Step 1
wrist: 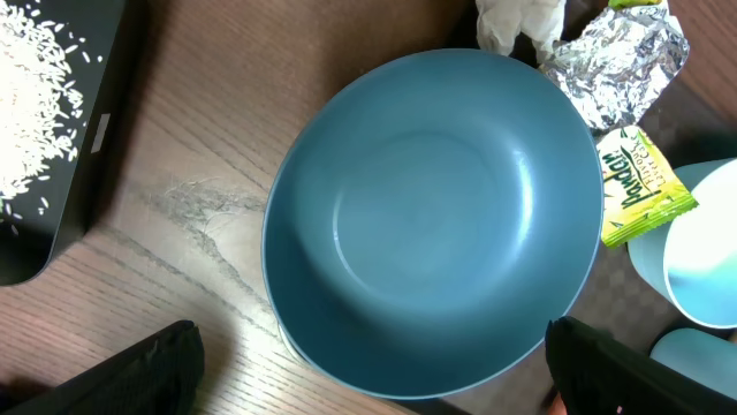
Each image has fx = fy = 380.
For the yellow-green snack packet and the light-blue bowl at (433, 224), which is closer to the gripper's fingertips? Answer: the light-blue bowl
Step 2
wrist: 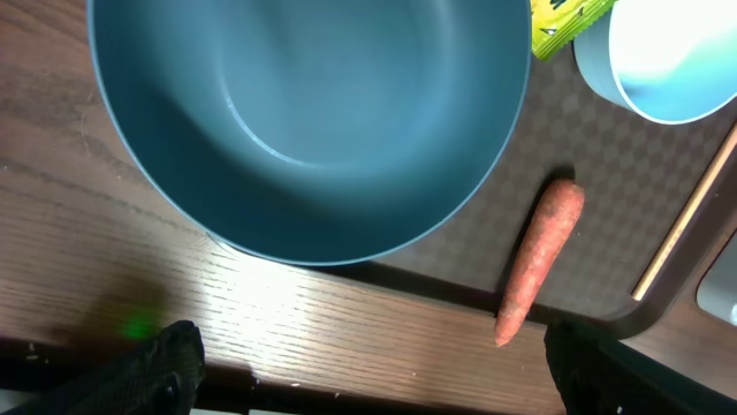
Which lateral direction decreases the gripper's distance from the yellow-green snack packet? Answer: right
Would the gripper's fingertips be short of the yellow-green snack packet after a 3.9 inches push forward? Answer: yes
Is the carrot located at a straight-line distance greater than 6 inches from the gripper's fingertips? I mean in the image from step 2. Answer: yes
